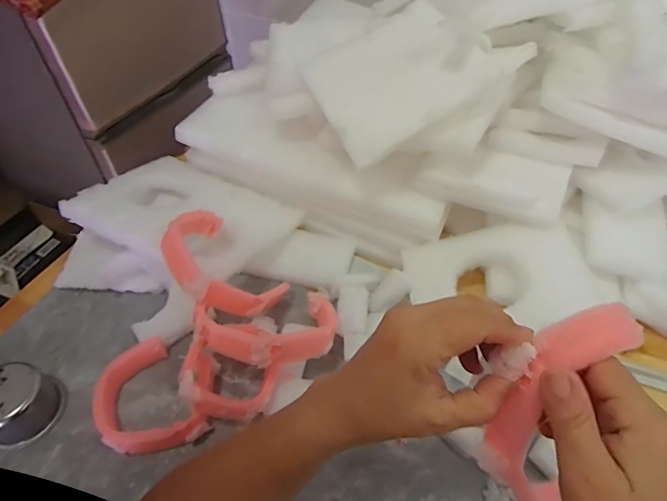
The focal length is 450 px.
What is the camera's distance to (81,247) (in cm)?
61.1

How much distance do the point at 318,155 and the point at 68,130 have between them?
0.840m

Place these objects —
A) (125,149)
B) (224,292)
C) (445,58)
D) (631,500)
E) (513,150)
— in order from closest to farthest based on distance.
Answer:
1. (631,500)
2. (224,292)
3. (445,58)
4. (513,150)
5. (125,149)

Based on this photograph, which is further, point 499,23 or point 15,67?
point 15,67

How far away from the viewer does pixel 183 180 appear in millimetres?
664

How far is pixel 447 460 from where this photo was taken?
0.438 m

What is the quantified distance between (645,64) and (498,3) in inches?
7.92

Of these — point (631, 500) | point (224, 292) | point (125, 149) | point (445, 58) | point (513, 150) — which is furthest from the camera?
point (125, 149)

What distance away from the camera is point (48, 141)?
1.143 m

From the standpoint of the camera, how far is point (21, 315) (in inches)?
21.69

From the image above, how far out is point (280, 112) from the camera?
2.015 ft

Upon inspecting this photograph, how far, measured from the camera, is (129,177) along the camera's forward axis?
630 millimetres

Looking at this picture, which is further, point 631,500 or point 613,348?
point 613,348

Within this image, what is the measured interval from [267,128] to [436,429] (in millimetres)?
489

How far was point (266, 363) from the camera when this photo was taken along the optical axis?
0.426 meters

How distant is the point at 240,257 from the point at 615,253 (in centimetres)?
44.6

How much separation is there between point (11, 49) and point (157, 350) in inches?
32.83

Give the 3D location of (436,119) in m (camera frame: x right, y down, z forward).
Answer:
(0.116, -0.149, 0.509)

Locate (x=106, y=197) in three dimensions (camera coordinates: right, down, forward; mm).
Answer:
(-293, -68, 579)

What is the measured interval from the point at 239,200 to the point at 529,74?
456mm

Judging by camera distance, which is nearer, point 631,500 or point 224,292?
point 631,500

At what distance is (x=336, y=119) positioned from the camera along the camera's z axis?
0.528 m

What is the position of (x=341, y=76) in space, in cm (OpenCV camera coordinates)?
(1.0, -21.8, 56.0)
